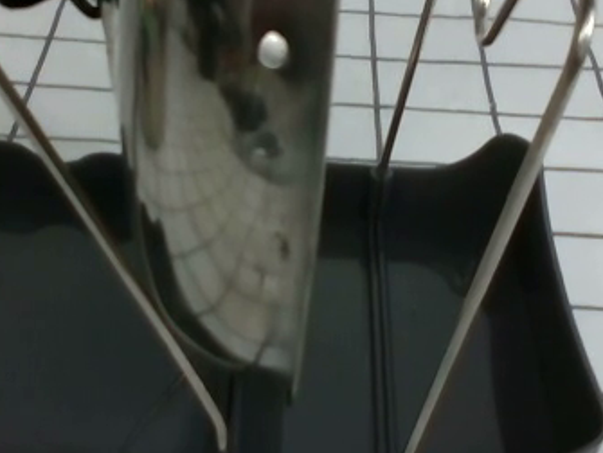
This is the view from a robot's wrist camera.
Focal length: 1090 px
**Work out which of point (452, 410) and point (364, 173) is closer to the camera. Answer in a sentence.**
Pretty sure it's point (452, 410).

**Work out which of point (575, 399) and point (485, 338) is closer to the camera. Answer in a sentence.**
Pretty sure it's point (575, 399).

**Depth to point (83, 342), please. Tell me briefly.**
Estimated at 0.399 metres.

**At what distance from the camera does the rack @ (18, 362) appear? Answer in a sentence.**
Its depth is about 0.388 metres.

